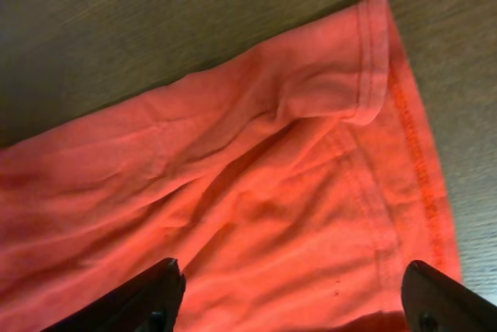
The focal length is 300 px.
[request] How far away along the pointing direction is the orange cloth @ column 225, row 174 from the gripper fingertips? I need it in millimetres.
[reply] 110
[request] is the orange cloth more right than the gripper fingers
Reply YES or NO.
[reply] NO
